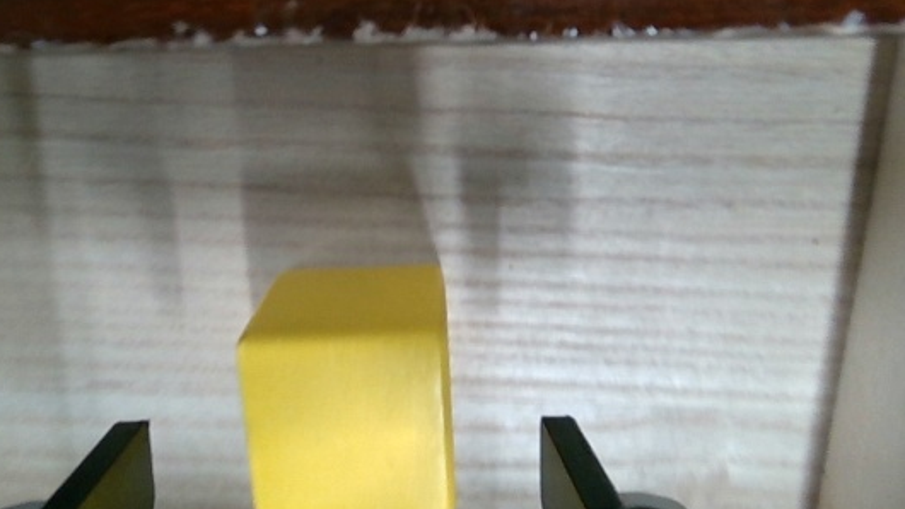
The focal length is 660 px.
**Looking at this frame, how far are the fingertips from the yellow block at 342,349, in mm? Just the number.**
26

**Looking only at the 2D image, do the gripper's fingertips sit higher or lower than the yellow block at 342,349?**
lower

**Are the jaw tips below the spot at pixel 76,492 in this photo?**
no

